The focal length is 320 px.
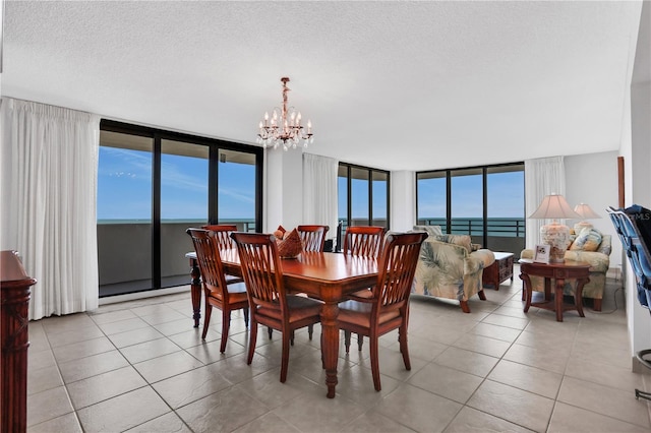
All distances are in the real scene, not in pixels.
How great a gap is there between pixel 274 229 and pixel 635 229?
193 inches

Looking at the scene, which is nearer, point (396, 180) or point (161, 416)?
point (161, 416)

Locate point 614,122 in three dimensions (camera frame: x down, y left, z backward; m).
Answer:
(-1.23, -3.80, -4.25)

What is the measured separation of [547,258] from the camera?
3.47 meters

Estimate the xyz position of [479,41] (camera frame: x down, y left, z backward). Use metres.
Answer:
(-1.24, -1.09, -2.29)

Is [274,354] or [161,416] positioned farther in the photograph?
[274,354]

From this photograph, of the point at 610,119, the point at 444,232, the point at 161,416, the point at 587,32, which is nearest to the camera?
the point at 161,416

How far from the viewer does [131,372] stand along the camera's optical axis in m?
2.26

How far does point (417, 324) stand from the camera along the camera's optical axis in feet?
10.7

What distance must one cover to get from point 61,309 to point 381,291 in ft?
12.0

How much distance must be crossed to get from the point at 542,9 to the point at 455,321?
2715mm

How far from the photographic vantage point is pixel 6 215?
131 inches

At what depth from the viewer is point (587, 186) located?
628 centimetres

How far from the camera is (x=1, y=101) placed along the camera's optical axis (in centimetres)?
330

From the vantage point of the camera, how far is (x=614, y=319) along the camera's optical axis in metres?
3.32

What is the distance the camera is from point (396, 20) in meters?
2.06

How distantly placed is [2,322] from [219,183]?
14.5 feet

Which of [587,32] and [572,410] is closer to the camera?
[572,410]

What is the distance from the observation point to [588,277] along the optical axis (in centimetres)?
348

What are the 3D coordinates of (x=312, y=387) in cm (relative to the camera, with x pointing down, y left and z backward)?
(108, 8, -204)

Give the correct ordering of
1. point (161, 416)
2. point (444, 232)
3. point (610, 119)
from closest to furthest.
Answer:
point (161, 416)
point (610, 119)
point (444, 232)

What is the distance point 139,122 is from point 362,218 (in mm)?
5242

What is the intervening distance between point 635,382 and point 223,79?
3.80 meters
